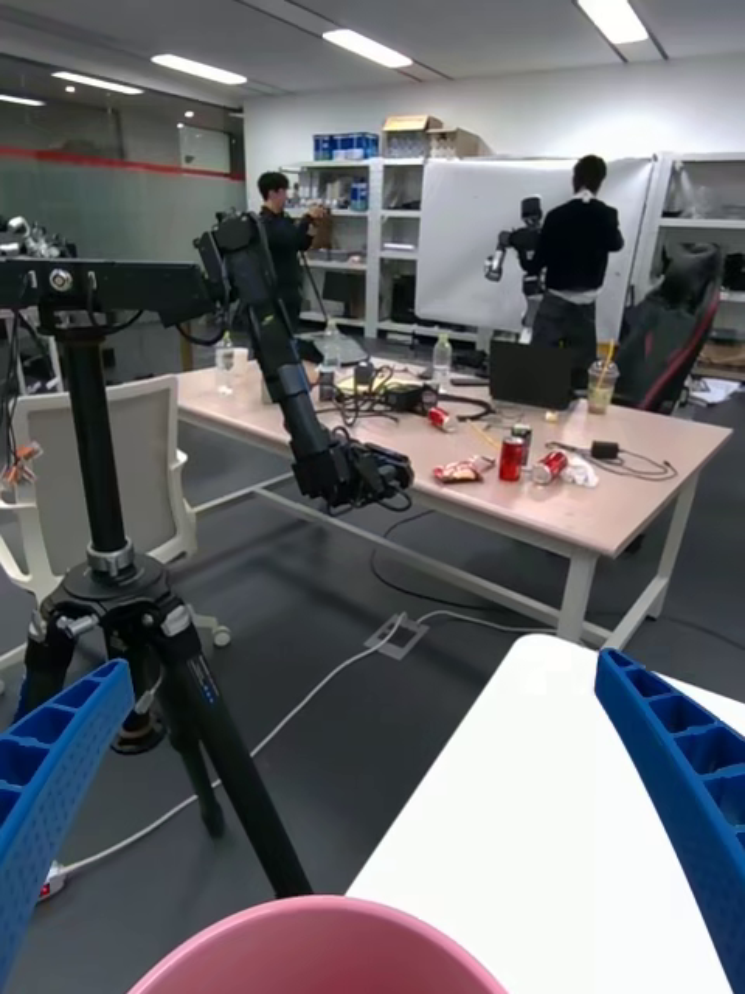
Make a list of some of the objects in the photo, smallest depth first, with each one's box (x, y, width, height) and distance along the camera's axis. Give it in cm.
1. pink bowl: [130, 896, 376, 98]; 24.0 cm
2. black tripod: [20, 308, 292, 590]; 60.3 cm
3. red soda can: [500, 436, 25, 45]; 144.0 cm
4. red soda can: [532, 450, 36, 36]; 147.6 cm
5. red snack wrapper: [433, 455, 62, 30]; 148.4 cm
6. white office chair: [0, 376, 230, 295]; 154.7 cm
7. black power adapter: [590, 441, 31, 20]; 164.7 cm
8. red soda can: [427, 407, 29, 25]; 184.8 cm
9. plastic drink cup: [587, 360, 32, 55]; 199.7 cm
10. black laptop: [489, 339, 87, 71]; 205.5 cm
11. clear plastic bottle: [216, 331, 18, 65]; 214.0 cm
12. clear plastic bottle: [431, 334, 22, 53]; 225.0 cm
13. black gaming chair: [616, 244, 107, 169]; 252.4 cm
14. white board: [416, 160, 237, 180]; 561.8 cm
15. cardboard box: [427, 127, 54, 31]; 626.0 cm
16. cardboard box: [383, 115, 59, 43]; 647.2 cm

